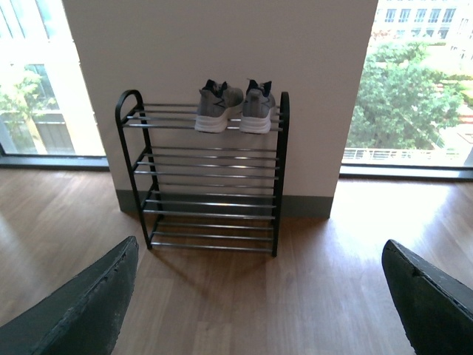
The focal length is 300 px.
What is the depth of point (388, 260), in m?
0.10
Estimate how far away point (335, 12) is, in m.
0.82
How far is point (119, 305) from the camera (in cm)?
8.6
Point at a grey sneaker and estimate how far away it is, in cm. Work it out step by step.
Location: (220, 103)
Endpoints: (216, 132), (223, 83)
Span in the image = √((223 - 216)² + (132 - 83)²) = 49 px
Real span ≈ 13.8 cm
Depth = focal length · real span / span in the image = 300 · 13.8 / 49 = 84.5 cm
